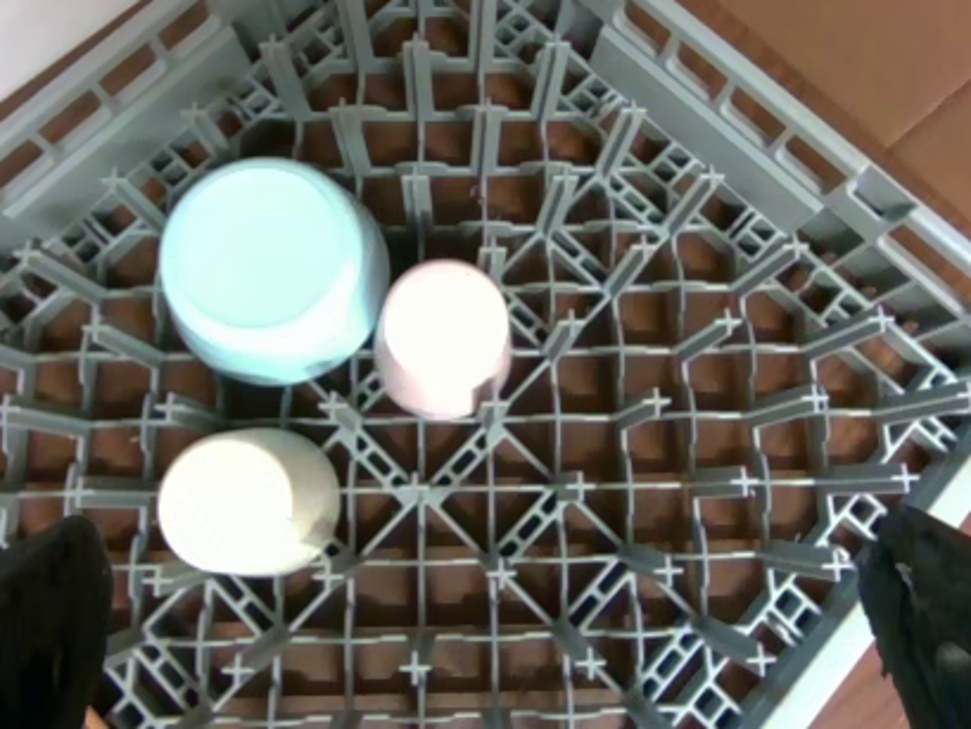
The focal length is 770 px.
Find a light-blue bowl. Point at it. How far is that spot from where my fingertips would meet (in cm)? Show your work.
Where the fingertips would meet: at (473, 581), depth ≈ 9.5 cm
Light-blue bowl: at (274, 269), depth ≈ 36.7 cm
Ahead = object depth − fingertip depth = 36.7 − 9.5 = 27.2 cm
Right of the fingertips ≈ -9.5 cm
Down from the fingertips ≈ -4.9 cm
Straight-line distance = √(ahead² + right² + down²) = √(27.2² + (-9.5)² + (-4.9)²) = 29.2 cm
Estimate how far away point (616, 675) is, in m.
0.402
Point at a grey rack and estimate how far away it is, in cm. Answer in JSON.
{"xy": [765, 231], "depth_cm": 46.0}
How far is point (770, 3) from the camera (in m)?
0.519
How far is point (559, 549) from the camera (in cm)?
41.6
